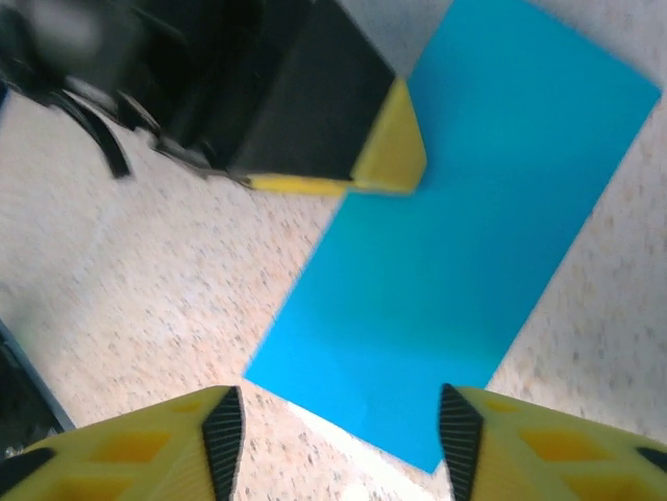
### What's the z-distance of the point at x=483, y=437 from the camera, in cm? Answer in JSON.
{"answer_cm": 6.8}

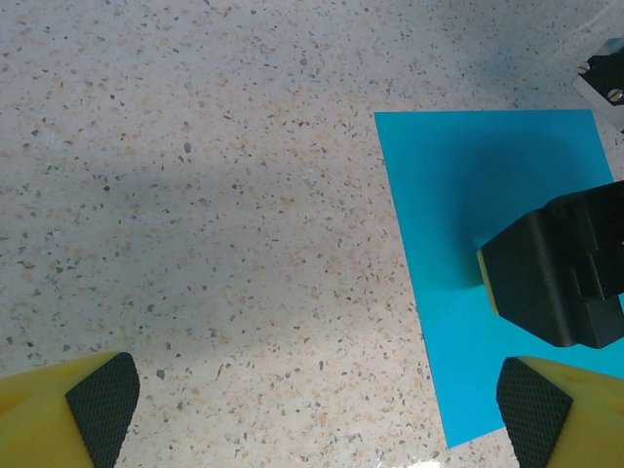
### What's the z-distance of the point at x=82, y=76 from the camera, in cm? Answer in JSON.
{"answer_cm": 17.7}

